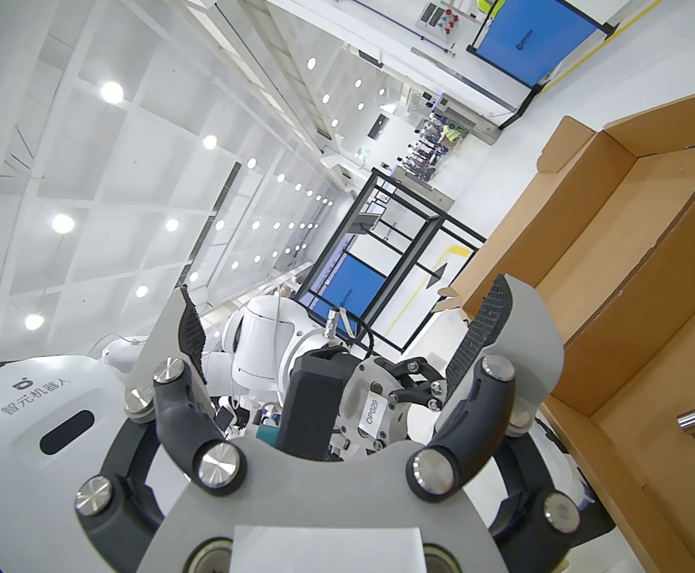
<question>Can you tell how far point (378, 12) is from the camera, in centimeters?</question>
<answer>The camera is 229.2 cm from point (378, 12).</answer>
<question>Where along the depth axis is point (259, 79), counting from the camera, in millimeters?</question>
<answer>I'd estimate 3360 mm.</answer>
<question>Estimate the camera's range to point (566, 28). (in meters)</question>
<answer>The camera is 2.067 m from point (566, 28).</answer>
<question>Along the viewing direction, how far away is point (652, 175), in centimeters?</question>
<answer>31.9 cm.</answer>
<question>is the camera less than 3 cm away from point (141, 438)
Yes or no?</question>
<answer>No.</answer>
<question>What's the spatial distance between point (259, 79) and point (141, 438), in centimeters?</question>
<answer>Just about 433.2 cm.</answer>
